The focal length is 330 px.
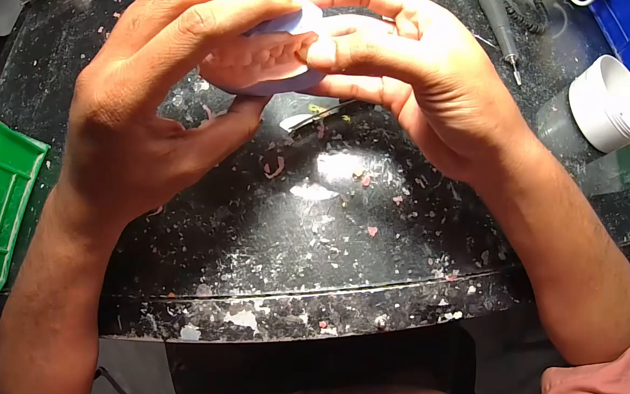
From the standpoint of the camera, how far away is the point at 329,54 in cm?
14.7

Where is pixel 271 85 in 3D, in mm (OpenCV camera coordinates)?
(-21, -56, 158)

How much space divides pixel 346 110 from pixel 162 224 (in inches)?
6.60

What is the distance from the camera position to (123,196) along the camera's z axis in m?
0.143

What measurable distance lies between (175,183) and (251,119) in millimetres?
50

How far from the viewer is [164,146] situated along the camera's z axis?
5.41 inches

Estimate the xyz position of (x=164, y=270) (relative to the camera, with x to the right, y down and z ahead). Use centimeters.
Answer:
(-11.3, 5.4, 22.6)

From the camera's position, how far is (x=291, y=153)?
24.8cm

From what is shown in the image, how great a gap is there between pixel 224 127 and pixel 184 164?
27mm

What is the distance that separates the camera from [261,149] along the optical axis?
248 millimetres

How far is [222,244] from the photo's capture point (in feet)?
0.758

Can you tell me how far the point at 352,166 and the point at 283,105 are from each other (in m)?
0.073

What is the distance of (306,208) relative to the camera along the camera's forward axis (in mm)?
239

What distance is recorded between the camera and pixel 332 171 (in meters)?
0.246

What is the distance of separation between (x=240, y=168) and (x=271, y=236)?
56mm

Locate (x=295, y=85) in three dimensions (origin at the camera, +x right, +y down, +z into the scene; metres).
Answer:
(-0.010, -0.058, 0.167)

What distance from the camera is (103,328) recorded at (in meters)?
0.213

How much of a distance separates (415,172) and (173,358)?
17.65 inches
